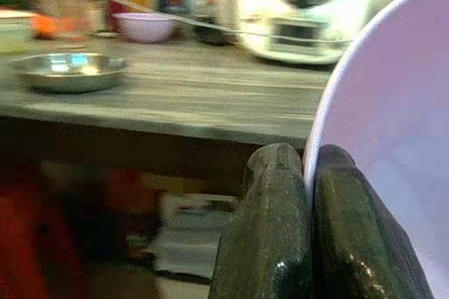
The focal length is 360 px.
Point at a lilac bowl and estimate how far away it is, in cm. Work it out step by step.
Position in the image: (144, 27)
Endpoints: (119, 26), (173, 29)
Apparent size = √((173 - 119)² + (29 - 26)²) = 54 px
Real size ≈ 13.3 cm
Depth = focal length × real size / apparent size = 360 × 13.3 / 54 = 88.7 cm
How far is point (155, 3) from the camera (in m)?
1.021
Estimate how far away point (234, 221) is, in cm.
6.6
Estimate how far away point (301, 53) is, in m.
0.786
